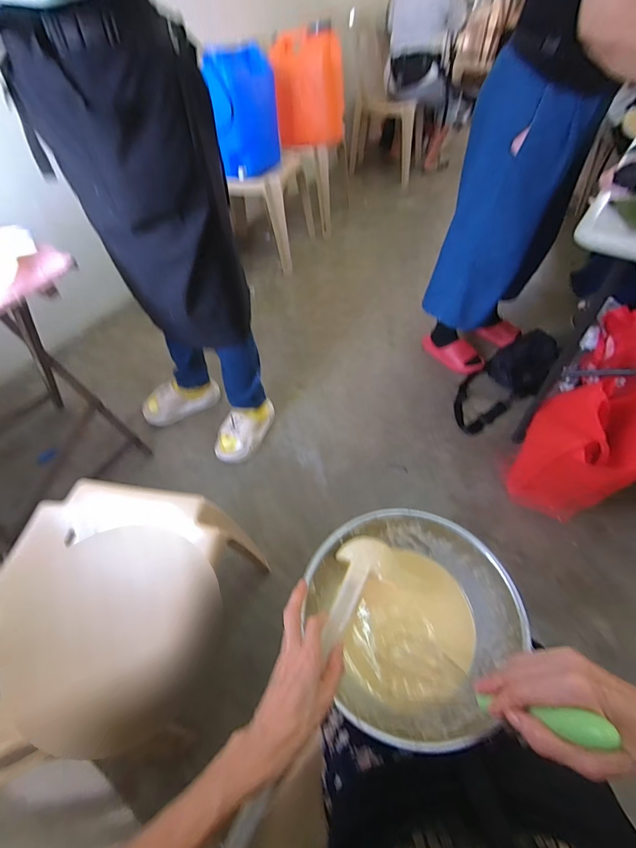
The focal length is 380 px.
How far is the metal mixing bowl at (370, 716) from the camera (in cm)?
47.3
